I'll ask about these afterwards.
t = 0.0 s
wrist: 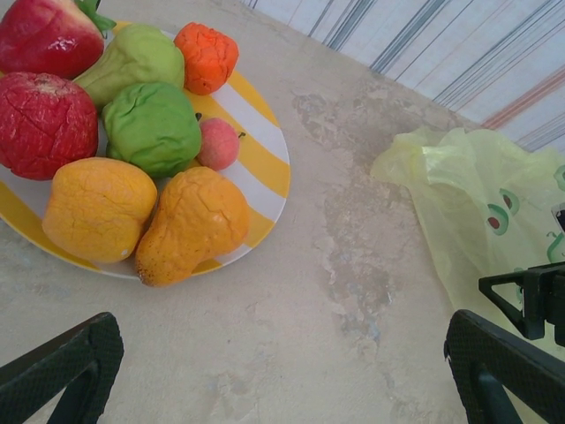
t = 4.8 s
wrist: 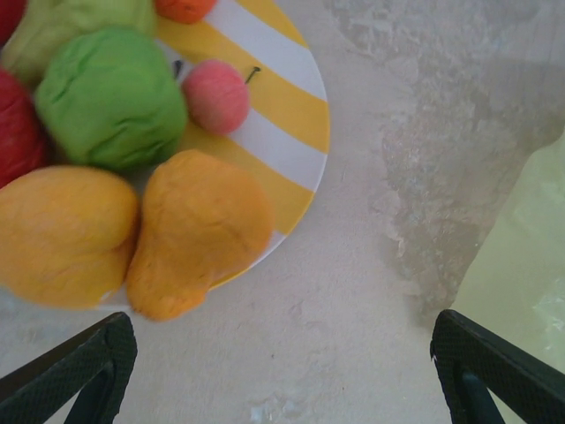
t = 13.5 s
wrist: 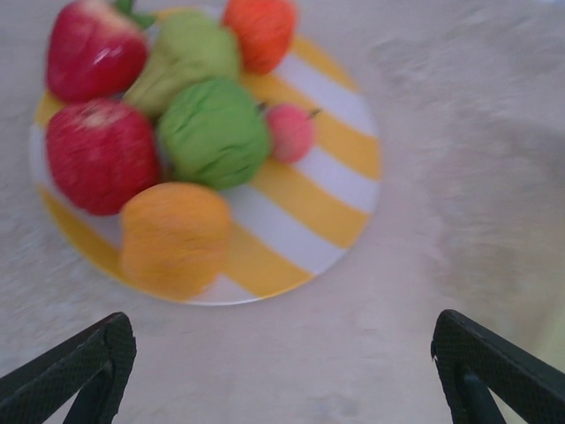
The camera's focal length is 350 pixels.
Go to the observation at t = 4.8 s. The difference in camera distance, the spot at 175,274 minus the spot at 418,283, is -8.7 cm.
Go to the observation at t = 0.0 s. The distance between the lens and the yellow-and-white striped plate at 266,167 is 33.7 cm.
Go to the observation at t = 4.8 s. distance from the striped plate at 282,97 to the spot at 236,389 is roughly 19.1 cm
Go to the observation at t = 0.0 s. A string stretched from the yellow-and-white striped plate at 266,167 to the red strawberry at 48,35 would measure 19.6 cm.
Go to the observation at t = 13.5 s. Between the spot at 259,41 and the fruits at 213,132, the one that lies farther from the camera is the spot at 259,41.
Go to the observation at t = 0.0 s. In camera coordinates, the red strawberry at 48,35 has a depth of 24.1 cm.
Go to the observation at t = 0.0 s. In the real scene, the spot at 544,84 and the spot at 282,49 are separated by 43.8 cm, point to point.
